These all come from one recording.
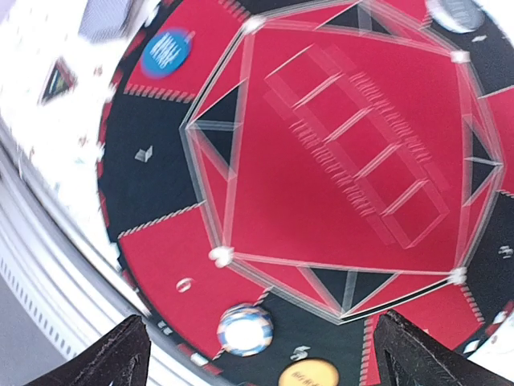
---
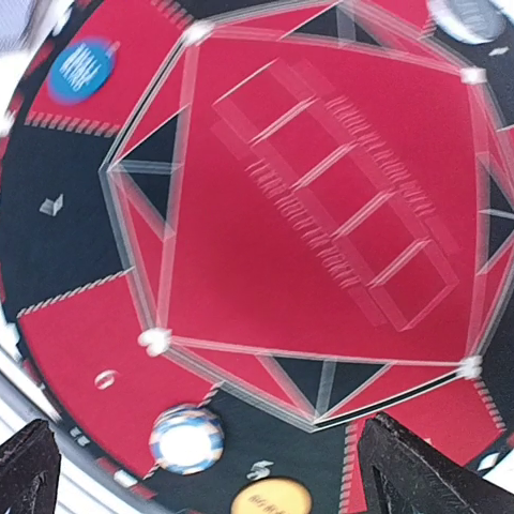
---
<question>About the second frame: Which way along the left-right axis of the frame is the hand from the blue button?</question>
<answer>right</answer>
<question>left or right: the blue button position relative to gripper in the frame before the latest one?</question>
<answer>left</answer>
